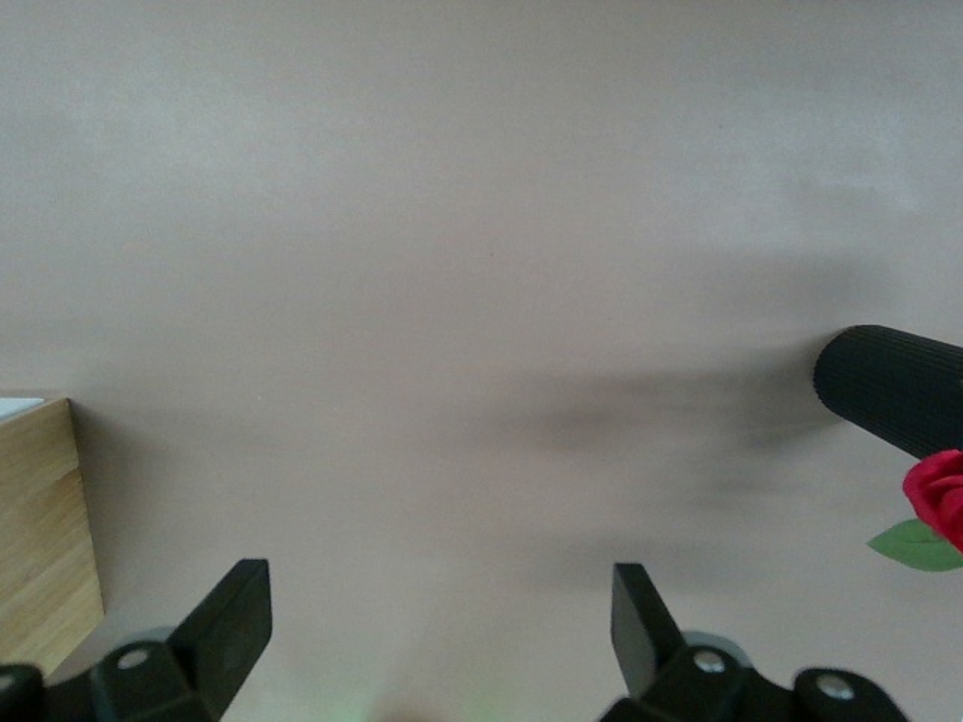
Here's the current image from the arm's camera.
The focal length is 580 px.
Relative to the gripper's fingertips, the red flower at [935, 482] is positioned 0.201m to the right, 0.000m up and 0.078m forward.
